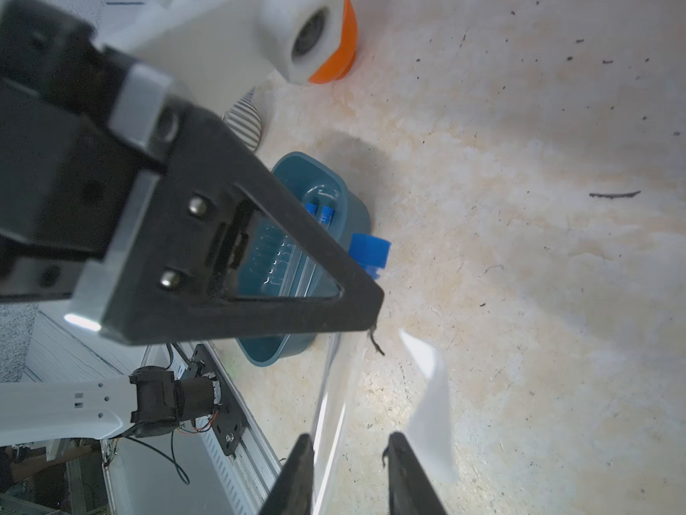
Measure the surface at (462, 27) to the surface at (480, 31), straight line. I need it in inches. 0.9 inches
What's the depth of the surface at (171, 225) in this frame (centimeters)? 7.3 centimeters
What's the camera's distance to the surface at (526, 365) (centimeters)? 23.9 centimeters
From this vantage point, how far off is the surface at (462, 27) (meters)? 0.327 meters
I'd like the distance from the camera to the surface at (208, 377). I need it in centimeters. 49.8 centimeters
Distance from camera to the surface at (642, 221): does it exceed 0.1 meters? Yes
